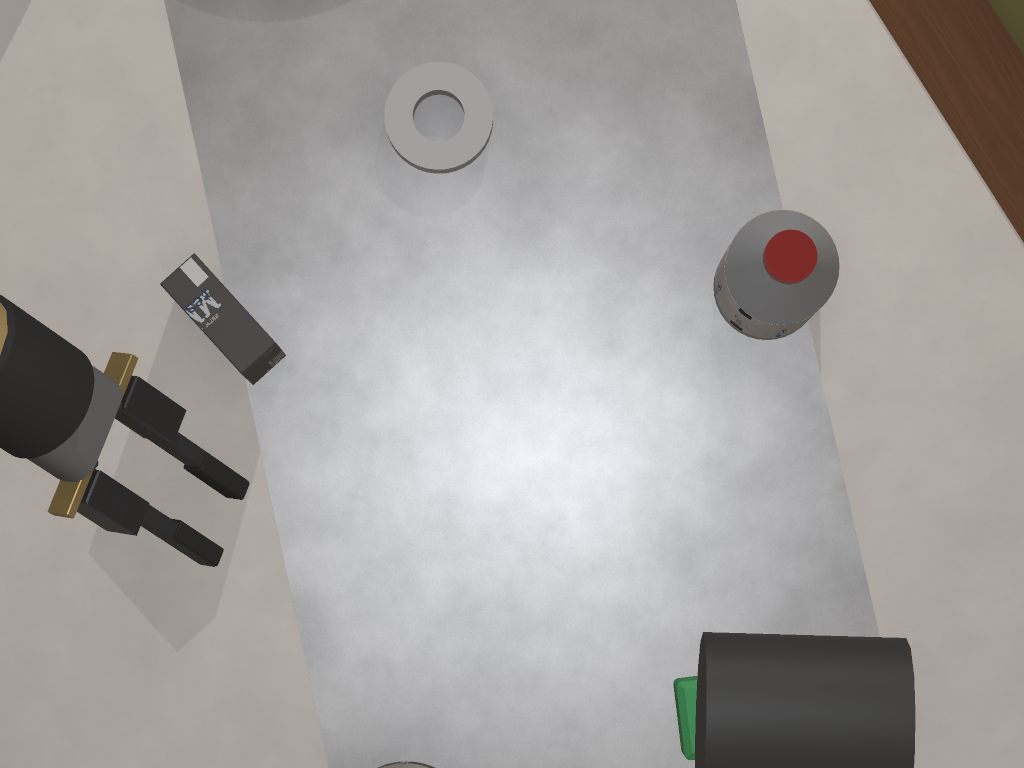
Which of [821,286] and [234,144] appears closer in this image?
[821,286]

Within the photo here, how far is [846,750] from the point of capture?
5.428 feet

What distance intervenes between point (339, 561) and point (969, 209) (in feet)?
1.467

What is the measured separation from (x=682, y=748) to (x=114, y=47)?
1.929 ft

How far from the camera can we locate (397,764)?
204.5 centimetres

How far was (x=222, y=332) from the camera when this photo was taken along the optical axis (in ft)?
6.565

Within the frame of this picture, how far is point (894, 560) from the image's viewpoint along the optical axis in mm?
2086

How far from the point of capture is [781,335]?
6.791ft

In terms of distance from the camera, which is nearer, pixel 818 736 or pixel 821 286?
pixel 818 736

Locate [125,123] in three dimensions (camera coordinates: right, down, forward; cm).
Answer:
(-24.0, -16.2, 210.4)

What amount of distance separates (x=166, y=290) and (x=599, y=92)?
0.306m

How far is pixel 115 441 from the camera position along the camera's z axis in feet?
6.858

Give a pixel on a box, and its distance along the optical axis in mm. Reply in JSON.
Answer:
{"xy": [223, 319], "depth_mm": 2002}

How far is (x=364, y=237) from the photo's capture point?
2.099 meters

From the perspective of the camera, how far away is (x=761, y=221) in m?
1.965

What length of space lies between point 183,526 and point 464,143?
365 millimetres

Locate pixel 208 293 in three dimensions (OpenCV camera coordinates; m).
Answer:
(-0.180, -0.054, 2.003)

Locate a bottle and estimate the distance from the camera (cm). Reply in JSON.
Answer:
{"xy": [776, 274], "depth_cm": 191.5}
